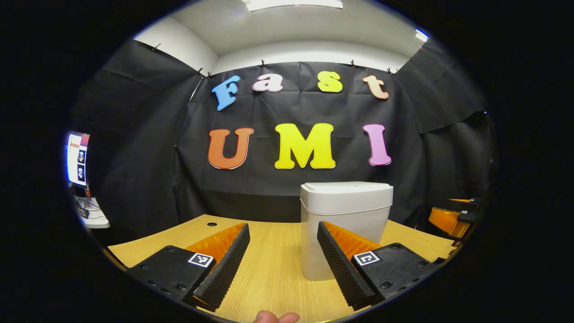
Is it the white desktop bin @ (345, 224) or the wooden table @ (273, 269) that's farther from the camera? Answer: The wooden table.
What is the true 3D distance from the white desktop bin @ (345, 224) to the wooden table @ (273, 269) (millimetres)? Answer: Roughly 271 millimeters.
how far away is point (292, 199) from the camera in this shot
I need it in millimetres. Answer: Roughly 735 millimeters.
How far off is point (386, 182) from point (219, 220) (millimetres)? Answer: Roughly 1010 millimeters.
